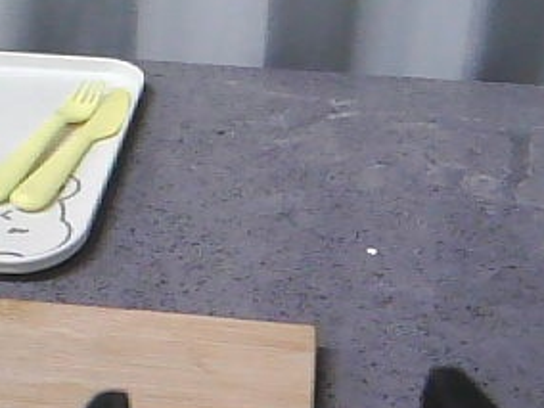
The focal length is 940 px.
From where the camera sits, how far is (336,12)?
73.7cm

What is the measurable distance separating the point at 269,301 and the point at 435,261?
0.102 meters

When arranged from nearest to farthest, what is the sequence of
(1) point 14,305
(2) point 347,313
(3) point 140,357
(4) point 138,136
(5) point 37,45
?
(3) point 140,357 → (1) point 14,305 → (2) point 347,313 → (4) point 138,136 → (5) point 37,45

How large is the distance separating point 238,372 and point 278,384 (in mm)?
18

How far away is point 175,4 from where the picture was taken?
75.2cm

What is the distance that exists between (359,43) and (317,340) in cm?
35.0

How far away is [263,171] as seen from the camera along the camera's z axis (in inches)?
23.52

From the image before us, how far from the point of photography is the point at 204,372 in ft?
1.343

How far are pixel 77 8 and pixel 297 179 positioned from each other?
27.9 cm

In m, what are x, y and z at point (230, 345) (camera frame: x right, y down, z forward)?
(-0.019, 0.064, 0.424)

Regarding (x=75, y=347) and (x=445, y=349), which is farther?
(x=445, y=349)

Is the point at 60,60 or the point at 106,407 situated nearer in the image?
the point at 106,407

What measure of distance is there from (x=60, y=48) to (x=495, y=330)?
452 millimetres

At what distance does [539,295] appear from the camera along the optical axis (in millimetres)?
497

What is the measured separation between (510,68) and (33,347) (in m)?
0.475

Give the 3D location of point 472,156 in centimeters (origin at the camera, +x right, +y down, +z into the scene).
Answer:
(13.3, -3.2, 62.8)

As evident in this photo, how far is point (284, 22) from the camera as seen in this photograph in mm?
734

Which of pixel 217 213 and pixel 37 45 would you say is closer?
pixel 217 213

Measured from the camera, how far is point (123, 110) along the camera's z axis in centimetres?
63.9

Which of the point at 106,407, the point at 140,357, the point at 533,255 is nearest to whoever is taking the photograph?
the point at 106,407

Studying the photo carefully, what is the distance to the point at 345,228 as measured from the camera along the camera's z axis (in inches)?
21.47

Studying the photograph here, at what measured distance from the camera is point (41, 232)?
519 mm

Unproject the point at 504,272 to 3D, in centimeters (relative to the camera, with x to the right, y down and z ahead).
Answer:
(12.7, 3.7, 51.5)
